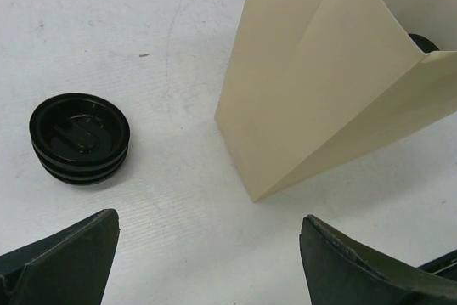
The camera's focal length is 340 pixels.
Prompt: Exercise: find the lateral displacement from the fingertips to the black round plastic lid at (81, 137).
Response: left by 13.5 cm

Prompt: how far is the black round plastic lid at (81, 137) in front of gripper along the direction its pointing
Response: ~16.0 cm

